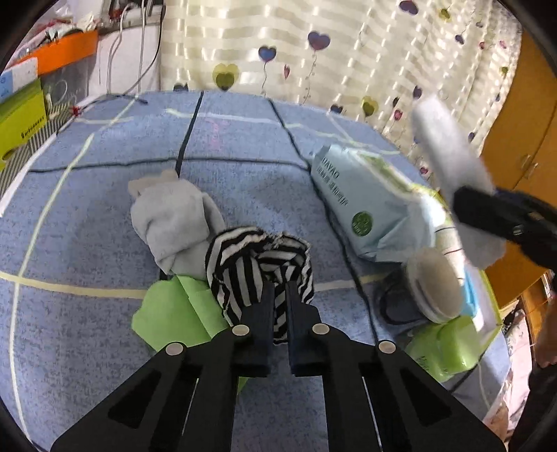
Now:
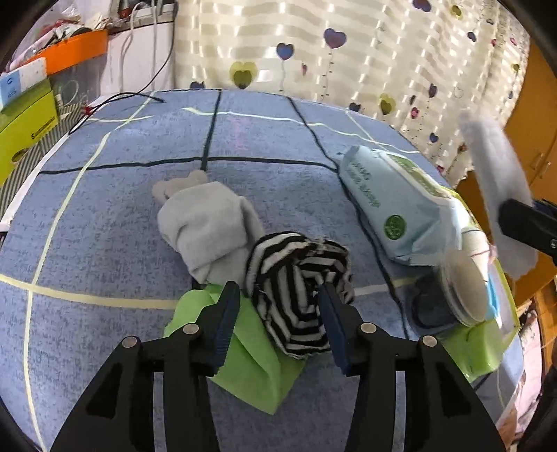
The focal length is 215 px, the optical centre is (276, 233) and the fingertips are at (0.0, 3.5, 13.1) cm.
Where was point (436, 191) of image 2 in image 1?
[406, 188]
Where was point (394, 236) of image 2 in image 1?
[361, 232]
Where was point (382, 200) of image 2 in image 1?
[349, 198]
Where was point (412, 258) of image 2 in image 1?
[378, 254]
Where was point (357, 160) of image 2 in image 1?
[327, 158]
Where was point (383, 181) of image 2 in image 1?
[351, 179]
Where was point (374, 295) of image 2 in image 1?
[339, 290]
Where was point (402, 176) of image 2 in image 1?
[371, 174]
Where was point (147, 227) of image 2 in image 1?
[123, 223]
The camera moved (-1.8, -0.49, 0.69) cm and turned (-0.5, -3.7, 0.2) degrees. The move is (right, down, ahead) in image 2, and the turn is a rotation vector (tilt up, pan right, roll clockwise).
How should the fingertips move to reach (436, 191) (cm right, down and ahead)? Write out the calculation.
Same point in image 1: (406, 188)
Lens distortion: too large to triangulate
Depth ≈ 16.6 cm
Right of the camera ≈ 15.8 cm
Down from the camera ≈ -4.2 cm
Offset = (right, down, depth) − fingertips = (15.8, -4.2, 16.6) − (0.0, 3.5, 13.1) = (15.8, -7.7, 3.5) cm
Is that point where the fingertips would close? no
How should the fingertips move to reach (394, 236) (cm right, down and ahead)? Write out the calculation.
Same point in image 1: (361, 232)
Lens distortion: too large to triangulate
Depth ≈ 18.3 cm
Right of the camera ≈ 11.2 cm
Down from the camera ≈ 0.3 cm
Offset = (right, down, depth) − fingertips = (11.2, 0.3, 18.3) − (0.0, 3.5, 13.1) = (11.2, -3.2, 5.2) cm
Is that point where the fingertips would close? no
